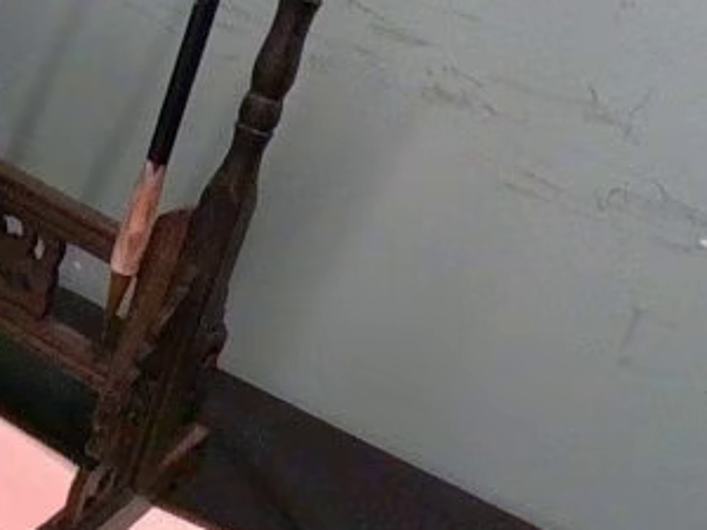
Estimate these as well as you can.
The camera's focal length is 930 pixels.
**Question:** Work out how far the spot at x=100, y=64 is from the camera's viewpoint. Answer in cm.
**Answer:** It's roughly 43.0 centimeters from the lens.

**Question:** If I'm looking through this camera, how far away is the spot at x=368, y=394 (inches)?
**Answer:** It's about 17.0 inches away.

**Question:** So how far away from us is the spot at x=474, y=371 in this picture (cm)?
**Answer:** Roughly 41.5 centimeters.

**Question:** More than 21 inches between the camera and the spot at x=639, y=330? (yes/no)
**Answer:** no

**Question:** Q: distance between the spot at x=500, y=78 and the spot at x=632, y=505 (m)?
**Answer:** Looks like 0.196 meters.

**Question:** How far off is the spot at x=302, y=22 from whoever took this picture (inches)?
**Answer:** The camera is 10.3 inches from the spot at x=302, y=22.

